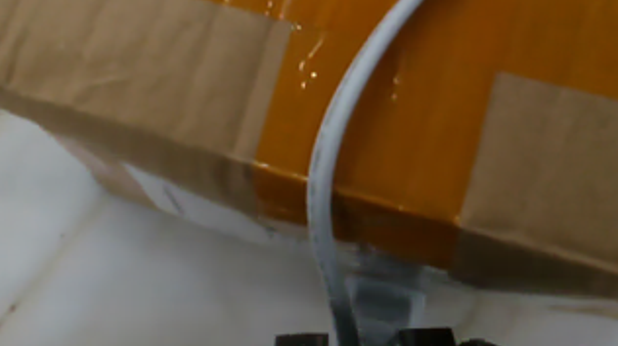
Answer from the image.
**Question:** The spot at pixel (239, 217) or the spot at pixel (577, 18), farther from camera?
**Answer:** It's the spot at pixel (239, 217).

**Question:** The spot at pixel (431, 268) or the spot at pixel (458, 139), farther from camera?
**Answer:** It's the spot at pixel (431, 268).

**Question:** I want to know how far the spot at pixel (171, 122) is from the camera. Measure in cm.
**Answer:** Close to 19.5cm.

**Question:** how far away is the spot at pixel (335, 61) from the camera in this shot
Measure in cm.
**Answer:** Approximately 19.0cm.

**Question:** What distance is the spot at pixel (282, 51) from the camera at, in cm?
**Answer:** About 19.3cm from the camera.

